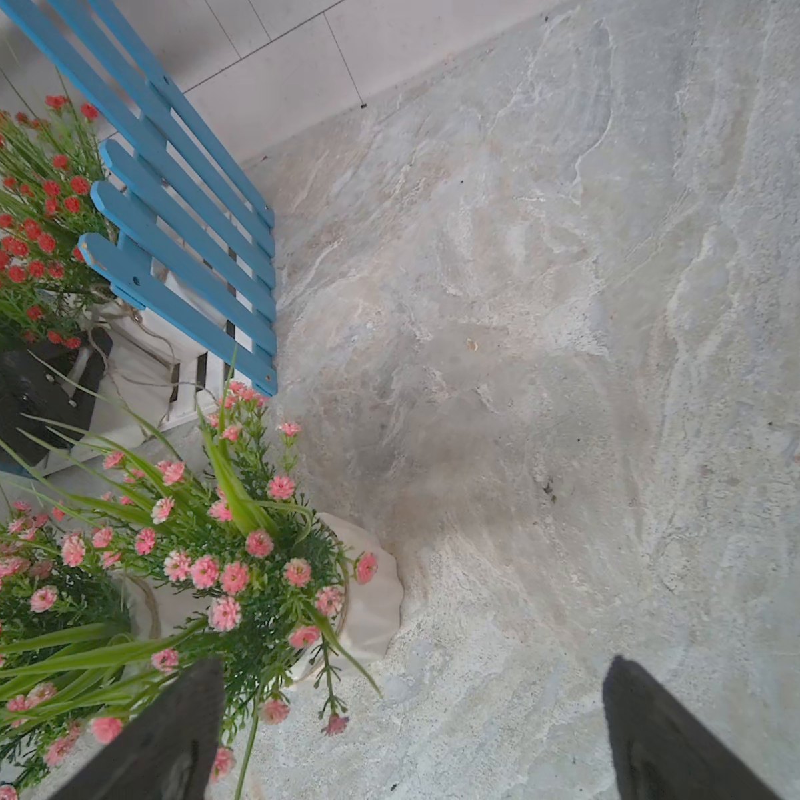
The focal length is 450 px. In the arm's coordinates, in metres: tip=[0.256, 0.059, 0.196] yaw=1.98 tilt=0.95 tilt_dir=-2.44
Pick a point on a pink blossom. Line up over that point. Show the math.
Pink blossom: pixel (256, 543)
Where the gripper would land: (538, 655)
Gap right in the image ~ -0.083 m
Gap up in the image ~ 0.038 m
Image right, in the arm's axes = (cos(yaw), sin(yaw)) = (cos(1.98), sin(1.98)) = (-0.398, 0.917)
Image up, in the arm's axes = (-sin(yaw), cos(yaw)) = (-0.917, -0.398)
Move = gap right * image right + gap up * image up = -0.083 * (-0.398, 0.917) + 0.038 * (-0.917, -0.398) = (-0.002, -0.091) m
Target = tip + move = (0.256, 0.059) + (-0.002, -0.091) = (0.254, -0.032) m
Distance to move = sqrt((-0.002)**2 + (-0.091)**2) = 0.091 m
Lined up before moving (within 0.02 m)? 0.091 >= 0.02, so no
